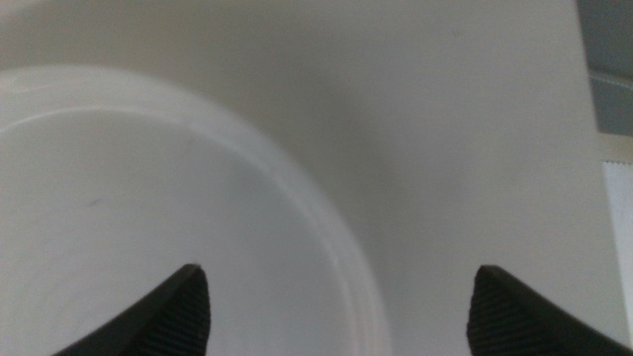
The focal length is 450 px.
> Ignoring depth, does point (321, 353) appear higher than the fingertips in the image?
No
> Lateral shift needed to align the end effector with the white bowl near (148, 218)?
Left 6.3 cm
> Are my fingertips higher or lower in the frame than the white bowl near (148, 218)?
Lower
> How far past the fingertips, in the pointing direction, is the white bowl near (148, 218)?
~3.8 cm
